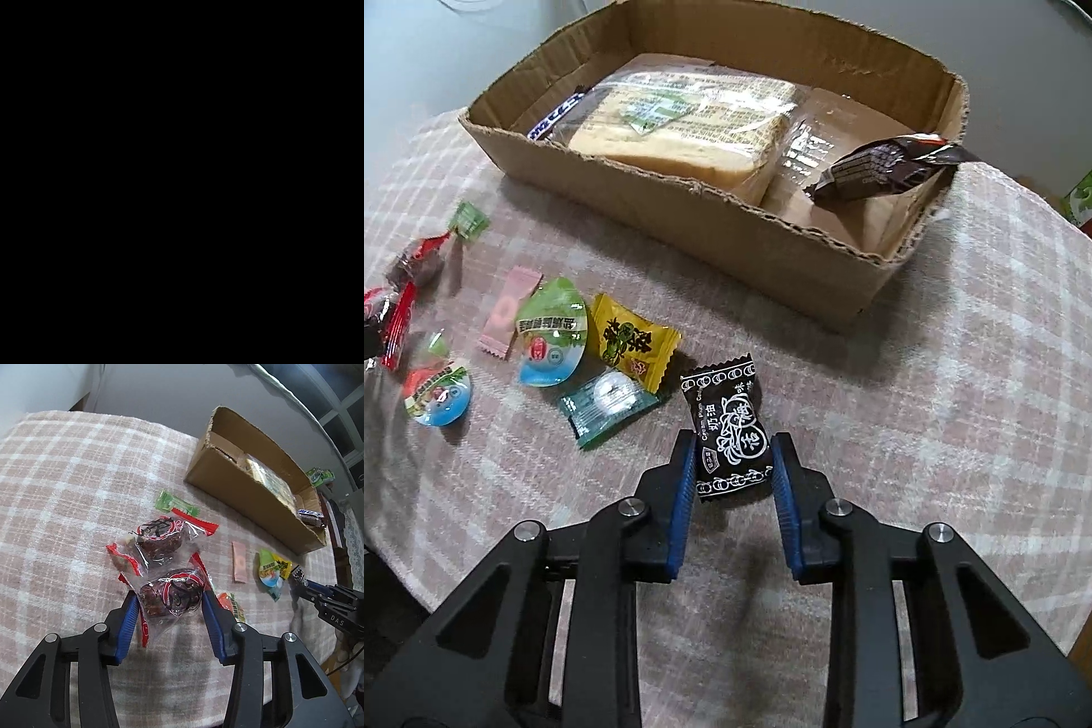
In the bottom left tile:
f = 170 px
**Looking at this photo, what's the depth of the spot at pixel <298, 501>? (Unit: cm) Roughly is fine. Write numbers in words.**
Thirty-one centimetres

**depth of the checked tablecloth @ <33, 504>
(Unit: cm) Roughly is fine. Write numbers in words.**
Twelve centimetres

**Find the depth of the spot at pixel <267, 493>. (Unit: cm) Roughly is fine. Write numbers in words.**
Seventeen centimetres

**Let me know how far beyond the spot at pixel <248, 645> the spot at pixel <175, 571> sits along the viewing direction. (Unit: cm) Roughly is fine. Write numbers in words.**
Five centimetres

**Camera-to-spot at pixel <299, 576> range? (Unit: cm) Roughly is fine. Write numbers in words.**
Twenty-two centimetres

